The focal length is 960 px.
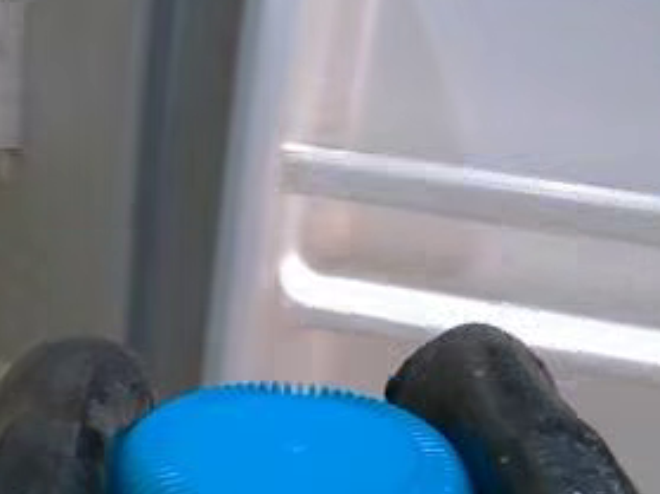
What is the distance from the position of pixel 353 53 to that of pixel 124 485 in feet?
0.992

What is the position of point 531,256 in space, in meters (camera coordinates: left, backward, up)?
(-0.065, -0.328, -0.004)

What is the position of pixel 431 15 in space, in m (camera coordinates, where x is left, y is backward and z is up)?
(-0.035, -0.361, 0.083)

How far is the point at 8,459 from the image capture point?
68mm

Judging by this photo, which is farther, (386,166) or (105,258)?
(105,258)

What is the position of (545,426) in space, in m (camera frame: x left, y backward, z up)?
(-0.017, -0.076, -0.014)

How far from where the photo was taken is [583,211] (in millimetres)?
313

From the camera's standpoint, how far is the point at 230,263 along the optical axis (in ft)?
1.072

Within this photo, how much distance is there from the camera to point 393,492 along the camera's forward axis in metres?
0.070

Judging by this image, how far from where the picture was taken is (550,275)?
328 millimetres

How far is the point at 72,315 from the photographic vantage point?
0.460 meters

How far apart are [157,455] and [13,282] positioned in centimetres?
45.2

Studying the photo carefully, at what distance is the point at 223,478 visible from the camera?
7.0cm

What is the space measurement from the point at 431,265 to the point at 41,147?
22.2cm

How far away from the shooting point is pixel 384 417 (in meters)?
0.081

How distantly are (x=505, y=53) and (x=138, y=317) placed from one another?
7.30 inches

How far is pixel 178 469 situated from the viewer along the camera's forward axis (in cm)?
7.1

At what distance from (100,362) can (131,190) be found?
0.337 meters

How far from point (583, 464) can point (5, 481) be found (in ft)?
0.138
